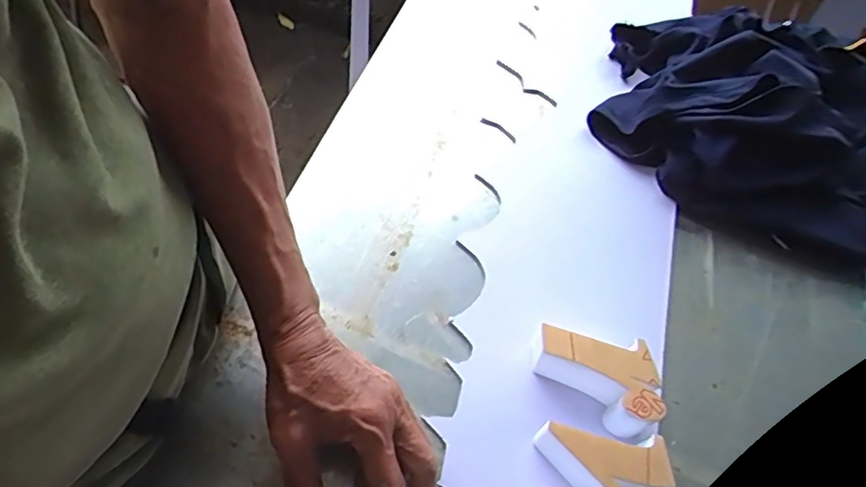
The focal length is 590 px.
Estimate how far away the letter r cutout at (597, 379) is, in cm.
44.2
